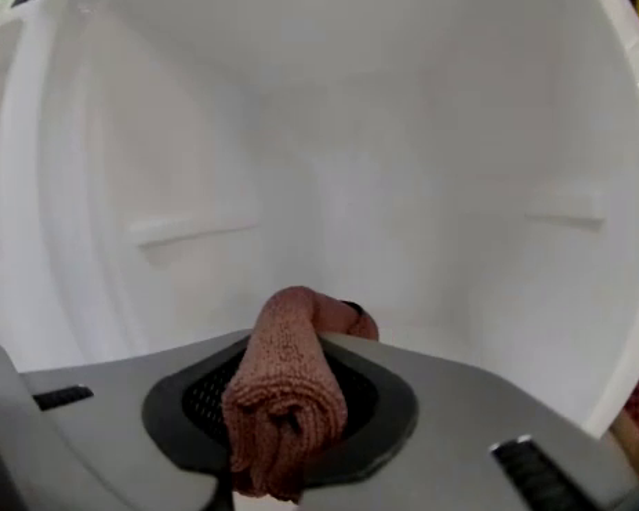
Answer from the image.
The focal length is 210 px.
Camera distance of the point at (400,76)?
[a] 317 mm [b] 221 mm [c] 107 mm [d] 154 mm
[d]
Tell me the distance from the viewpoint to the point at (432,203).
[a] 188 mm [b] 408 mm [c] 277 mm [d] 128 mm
[a]
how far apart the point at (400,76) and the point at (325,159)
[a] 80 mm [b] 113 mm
[b]
